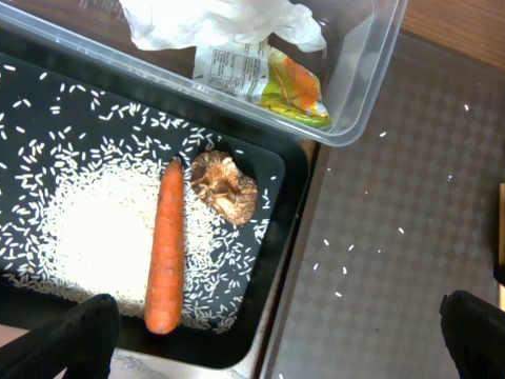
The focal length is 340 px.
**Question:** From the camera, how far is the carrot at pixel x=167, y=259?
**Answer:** ~0.262 m.

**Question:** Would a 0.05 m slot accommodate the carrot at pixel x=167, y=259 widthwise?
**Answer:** Yes.

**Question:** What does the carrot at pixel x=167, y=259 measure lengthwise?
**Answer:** ~0.130 m.

